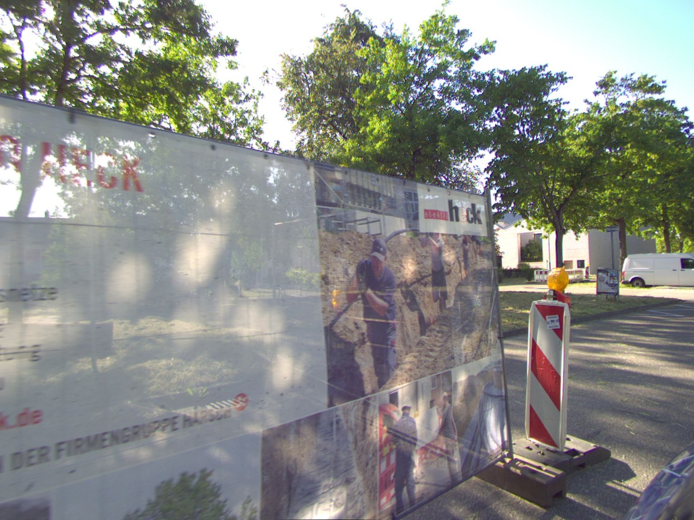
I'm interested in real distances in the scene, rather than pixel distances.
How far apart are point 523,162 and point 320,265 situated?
52.9ft

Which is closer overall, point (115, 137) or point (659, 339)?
point (115, 137)

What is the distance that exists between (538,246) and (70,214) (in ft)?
230

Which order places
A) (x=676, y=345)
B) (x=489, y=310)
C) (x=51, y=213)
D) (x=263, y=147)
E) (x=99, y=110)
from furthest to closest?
(x=489, y=310)
(x=676, y=345)
(x=263, y=147)
(x=99, y=110)
(x=51, y=213)

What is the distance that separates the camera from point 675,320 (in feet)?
37.0

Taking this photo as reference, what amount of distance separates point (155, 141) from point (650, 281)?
31.5 metres

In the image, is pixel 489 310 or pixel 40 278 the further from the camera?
pixel 489 310

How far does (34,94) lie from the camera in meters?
1.21

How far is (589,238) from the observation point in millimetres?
57030

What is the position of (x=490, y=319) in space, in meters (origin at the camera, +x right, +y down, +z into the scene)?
(3.48, 1.38, 10.63)

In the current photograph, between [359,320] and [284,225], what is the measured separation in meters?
6.16

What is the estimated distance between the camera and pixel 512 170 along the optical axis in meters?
15.8

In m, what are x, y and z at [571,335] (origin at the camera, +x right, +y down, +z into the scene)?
(4.62, 1.50, 9.10)

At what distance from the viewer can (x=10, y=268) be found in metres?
1.12

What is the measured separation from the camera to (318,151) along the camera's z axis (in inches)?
73.2

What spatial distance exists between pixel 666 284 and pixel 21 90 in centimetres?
3128

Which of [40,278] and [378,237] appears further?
[378,237]

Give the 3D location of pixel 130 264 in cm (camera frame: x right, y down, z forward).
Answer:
(-65, 1, 126)

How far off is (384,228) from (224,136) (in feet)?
2.98

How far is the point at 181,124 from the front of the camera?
150 cm

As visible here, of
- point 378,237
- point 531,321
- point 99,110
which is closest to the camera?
point 99,110

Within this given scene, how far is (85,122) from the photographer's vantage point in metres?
1.25

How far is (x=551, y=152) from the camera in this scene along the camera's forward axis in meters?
19.6
